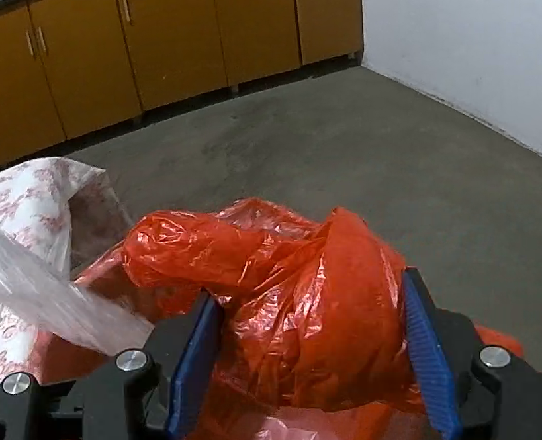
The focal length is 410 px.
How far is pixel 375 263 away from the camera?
11.5cm

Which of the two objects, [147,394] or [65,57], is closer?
[147,394]

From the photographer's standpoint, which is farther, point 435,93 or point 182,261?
point 435,93

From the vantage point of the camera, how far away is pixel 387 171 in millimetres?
1259

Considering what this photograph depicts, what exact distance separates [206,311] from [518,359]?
74mm

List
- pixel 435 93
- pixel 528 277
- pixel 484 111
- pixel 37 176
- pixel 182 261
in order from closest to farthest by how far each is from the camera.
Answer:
pixel 182 261 → pixel 37 176 → pixel 528 277 → pixel 484 111 → pixel 435 93

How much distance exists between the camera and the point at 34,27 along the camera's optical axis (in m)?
1.321

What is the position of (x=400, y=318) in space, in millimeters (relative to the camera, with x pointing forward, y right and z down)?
(105, 35, 27)

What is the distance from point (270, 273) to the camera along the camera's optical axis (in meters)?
0.111

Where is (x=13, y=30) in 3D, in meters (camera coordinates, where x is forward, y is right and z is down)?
(1.285, -1.076, -0.724)

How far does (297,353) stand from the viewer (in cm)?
9.9

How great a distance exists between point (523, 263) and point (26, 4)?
6.304 feet

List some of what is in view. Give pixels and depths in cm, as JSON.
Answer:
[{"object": "bare concrete floor", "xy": [382, 158], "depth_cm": 132.5}, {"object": "crumpled orange plastic bag", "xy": [316, 297], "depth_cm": 10.3}]

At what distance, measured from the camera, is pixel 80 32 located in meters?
1.418

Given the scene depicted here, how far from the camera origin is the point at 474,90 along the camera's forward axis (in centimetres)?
139.6

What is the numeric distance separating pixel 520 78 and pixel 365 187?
689 mm

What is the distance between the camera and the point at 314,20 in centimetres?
178.1

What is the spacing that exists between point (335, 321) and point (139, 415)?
53 mm
